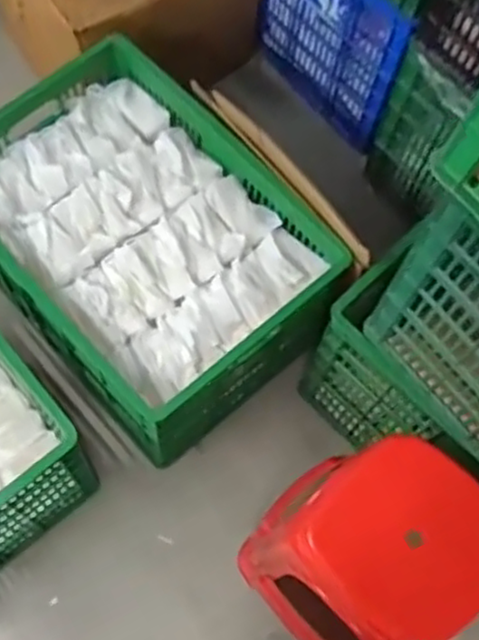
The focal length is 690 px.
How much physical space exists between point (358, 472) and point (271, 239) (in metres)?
0.485

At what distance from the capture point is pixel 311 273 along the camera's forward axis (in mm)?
1315

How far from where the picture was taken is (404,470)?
102.1 cm

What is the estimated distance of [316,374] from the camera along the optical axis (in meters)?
1.447

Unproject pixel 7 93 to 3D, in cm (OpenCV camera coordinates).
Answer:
(-60.7, -57.5, 185.1)

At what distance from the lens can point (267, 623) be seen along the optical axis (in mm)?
1337

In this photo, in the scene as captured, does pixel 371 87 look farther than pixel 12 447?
Yes

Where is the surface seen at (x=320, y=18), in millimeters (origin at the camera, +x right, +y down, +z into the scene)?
(169, -653, 1682)

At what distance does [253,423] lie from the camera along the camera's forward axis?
1.501 m

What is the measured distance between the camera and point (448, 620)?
980 mm

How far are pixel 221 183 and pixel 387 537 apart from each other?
0.704m

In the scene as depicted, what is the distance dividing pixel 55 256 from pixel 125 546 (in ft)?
2.013

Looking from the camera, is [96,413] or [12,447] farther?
[96,413]

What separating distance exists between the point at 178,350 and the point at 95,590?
1.824 feet

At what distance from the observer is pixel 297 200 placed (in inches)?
50.73

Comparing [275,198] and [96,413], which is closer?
[275,198]

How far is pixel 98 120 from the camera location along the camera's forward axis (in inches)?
55.15

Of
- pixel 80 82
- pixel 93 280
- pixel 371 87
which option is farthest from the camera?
pixel 371 87

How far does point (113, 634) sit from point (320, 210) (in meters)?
0.911

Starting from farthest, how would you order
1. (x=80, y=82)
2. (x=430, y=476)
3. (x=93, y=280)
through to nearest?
(x=80, y=82) > (x=93, y=280) > (x=430, y=476)

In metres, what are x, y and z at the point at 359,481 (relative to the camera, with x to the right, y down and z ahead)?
(0.174, 0.241, 1.018)

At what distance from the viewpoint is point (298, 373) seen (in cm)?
153.2

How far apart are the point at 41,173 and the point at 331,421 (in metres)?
0.785
